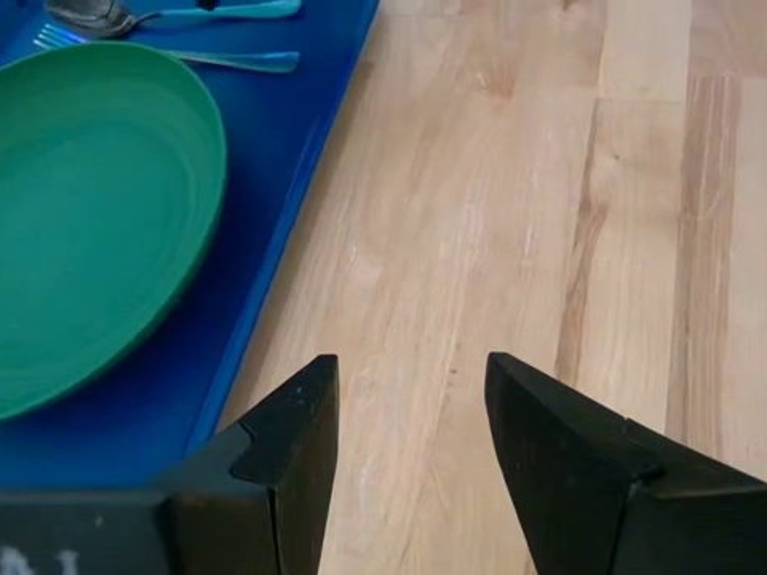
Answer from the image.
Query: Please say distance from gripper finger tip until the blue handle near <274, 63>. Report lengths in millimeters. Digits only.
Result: 321
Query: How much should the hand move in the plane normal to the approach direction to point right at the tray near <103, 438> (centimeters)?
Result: left by 14.7 and down by 10.7
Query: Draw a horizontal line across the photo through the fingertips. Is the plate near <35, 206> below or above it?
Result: above
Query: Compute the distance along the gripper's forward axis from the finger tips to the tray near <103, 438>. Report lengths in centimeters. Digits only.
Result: 12.9
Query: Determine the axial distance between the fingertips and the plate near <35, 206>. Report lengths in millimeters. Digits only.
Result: 240
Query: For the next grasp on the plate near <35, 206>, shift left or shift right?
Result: left
